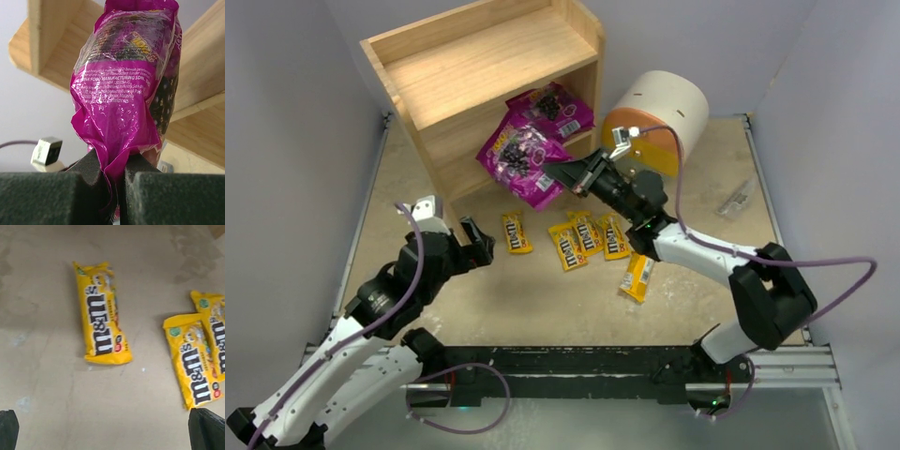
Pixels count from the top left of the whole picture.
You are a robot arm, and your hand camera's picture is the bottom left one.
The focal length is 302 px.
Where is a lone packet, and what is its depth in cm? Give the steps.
Position in the image: (101, 313)
Opposite edges: (96, 265), (109, 364)
Apparent span = √((109 − 96)² + (364 − 265)²) = 100 px
Real span ≈ 11.8 cm
Distance = focal length × real span ÷ apparent span = 302 × 11.8 ÷ 100 = 35.6 cm
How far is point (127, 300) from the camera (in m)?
0.39
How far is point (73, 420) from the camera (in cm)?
33.6
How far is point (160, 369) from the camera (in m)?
0.39
